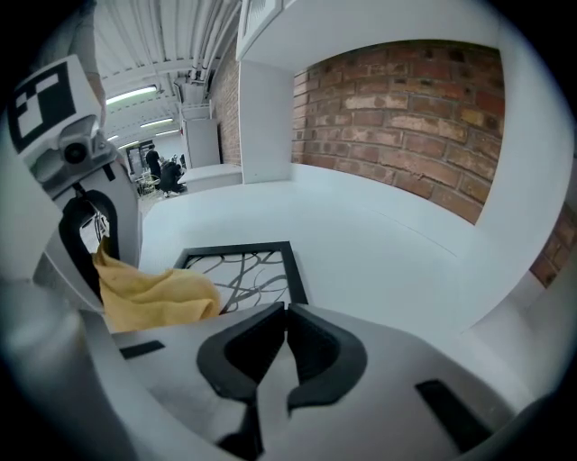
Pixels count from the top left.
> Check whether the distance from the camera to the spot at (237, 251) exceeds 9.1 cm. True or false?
True.
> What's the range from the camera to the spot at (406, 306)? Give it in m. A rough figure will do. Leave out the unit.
0.12
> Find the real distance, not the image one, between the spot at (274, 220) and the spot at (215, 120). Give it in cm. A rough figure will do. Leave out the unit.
254
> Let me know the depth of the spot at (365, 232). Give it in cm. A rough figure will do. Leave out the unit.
25
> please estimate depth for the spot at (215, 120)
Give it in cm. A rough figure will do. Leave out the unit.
163
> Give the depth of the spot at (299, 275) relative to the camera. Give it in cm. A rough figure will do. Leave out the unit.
15
